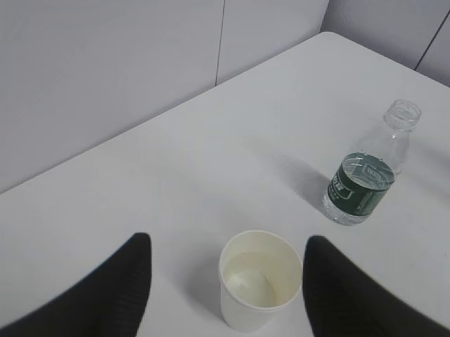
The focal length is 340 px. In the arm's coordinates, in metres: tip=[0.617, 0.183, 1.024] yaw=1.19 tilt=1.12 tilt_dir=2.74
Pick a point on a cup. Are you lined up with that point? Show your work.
Cup: pixel (260, 288)
Going straight down, the gripper lands: below the image
Gap right in the image ≈ 0.045 m
Gap up in the image ≈ 0.089 m
Image right, in the arm's axes = (cos(yaw), sin(yaw)) = (cos(1.19), sin(1.19)) = (0.372, 0.928)
Image up, in the arm's axes = (-sin(yaw), cos(yaw)) = (-0.928, 0.372)
Move = gap right × image right + gap up × image up = 0.045 × (0.372, 0.928) + 0.089 × (-0.928, 0.372) = (-0.066, 0.075) m
New position = tip + move = (0.617, 0.183) + (-0.066, 0.075) = (0.551, 0.258) m
Length of the move = √((-0.066)² + 0.075²) = 0.100 m
Lined up (within 0.02 m)? 0.100 ≥ 0.02, so no
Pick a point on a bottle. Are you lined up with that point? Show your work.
Bottle: pixel (365, 176)
Going straight down, the gripper lands: below the image
Gap right in the image ≈ 0.168 m
Gap up in the image ≈ 0.199 m
Image right, in the arm's axes = (cos(yaw), sin(yaw)) = (cos(1.19), sin(1.19)) = (0.372, 0.928)
Image up, in the arm's axes = (-sin(yaw), cos(yaw)) = (-0.928, 0.372)
Move = gap right × image right + gap up × image up = 0.168 × (0.372, 0.928) + 0.199 × (-0.928, 0.372) = (-0.122, 0.230) m
New position = tip + move = (0.617, 0.183) + (-0.122, 0.230) = (0.495, 0.413) m
Length of the move = √((-0.122)² + 0.230²) = 0.260 m
Lined up (within 0.02 m)? 0.260 ≥ 0.02, so no
